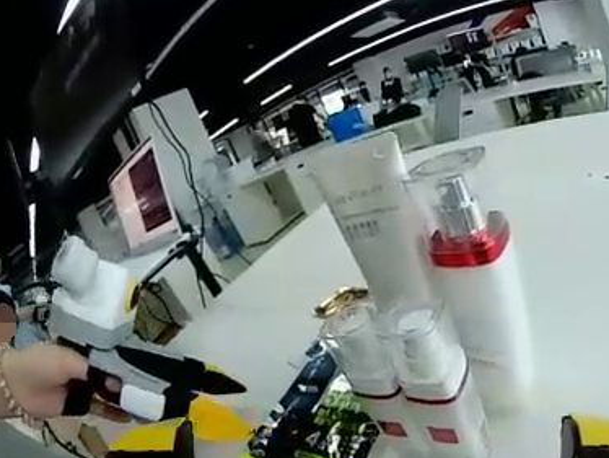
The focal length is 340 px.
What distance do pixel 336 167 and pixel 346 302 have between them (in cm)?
26.5

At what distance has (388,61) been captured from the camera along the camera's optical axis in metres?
5.22

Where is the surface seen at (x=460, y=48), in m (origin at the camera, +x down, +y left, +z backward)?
(-2.802, -2.135, -4.274)

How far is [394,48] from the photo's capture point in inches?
201.61

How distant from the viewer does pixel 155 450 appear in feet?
0.26

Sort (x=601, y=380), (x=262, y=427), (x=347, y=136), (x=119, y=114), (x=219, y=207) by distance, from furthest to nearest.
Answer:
(x=219, y=207) → (x=347, y=136) → (x=119, y=114) → (x=262, y=427) → (x=601, y=380)

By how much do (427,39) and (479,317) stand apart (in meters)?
5.95

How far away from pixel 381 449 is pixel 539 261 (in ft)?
0.81

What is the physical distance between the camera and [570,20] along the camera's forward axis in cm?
341.6

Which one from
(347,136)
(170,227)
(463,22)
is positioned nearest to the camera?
(170,227)

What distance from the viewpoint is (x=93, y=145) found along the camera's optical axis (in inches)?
27.85

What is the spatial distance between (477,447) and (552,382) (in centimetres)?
8.5

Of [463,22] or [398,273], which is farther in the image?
[463,22]

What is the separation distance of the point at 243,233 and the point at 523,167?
11.741 ft

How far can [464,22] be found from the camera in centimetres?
445.5

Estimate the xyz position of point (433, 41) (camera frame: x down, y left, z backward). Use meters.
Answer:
(-3.165, -1.926, -4.791)

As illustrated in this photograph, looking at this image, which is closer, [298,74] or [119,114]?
[119,114]

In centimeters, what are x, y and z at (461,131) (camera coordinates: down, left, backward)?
(-61.3, -90.8, -185.6)

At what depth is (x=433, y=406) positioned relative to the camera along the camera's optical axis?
0.13 meters

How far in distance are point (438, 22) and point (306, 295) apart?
580.8 centimetres

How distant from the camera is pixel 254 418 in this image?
0.30 m

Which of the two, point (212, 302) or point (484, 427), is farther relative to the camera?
point (212, 302)

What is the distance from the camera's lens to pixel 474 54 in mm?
3906
